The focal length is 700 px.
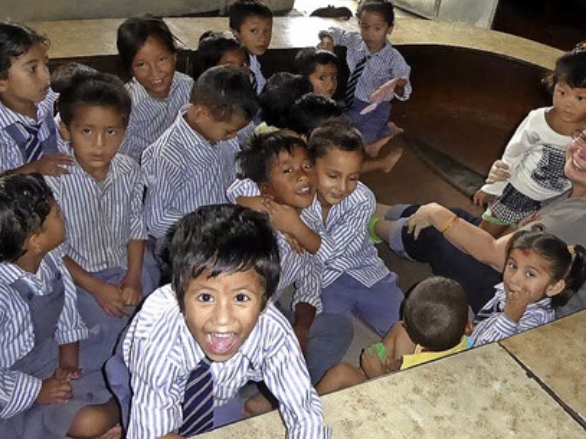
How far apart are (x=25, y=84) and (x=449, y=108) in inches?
125

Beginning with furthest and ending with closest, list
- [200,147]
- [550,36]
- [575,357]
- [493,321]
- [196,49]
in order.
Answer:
[550,36] > [196,49] > [200,147] > [493,321] > [575,357]

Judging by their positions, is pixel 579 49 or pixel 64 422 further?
pixel 579 49

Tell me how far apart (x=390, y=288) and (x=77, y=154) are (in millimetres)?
1263

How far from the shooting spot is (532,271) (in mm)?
2147

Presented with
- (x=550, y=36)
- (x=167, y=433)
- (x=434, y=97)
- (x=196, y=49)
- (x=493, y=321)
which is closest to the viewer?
(x=167, y=433)

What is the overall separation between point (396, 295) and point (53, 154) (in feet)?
4.49

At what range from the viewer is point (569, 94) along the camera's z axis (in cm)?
298

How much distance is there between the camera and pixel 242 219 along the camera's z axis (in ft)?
4.57

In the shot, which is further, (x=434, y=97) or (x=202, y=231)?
(x=434, y=97)

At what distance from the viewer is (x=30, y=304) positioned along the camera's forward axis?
1.95 m

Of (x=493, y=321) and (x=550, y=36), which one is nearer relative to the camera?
(x=493, y=321)

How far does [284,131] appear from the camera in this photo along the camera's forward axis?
2.41 metres

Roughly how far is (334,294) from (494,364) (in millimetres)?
1039

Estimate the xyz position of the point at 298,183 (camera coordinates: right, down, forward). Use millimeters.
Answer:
(19, -116, 2247)

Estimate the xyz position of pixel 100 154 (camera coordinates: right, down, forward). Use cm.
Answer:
(-63, -21, 229)

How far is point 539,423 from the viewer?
1.54 metres

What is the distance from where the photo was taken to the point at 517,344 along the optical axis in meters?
1.77

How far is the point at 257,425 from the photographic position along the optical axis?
56.5 inches

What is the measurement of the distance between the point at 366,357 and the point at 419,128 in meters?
2.63

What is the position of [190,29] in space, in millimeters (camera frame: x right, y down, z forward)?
(-571, -1062, 3907)

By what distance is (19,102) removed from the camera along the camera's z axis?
8.44 ft

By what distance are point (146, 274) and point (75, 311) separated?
0.51 metres
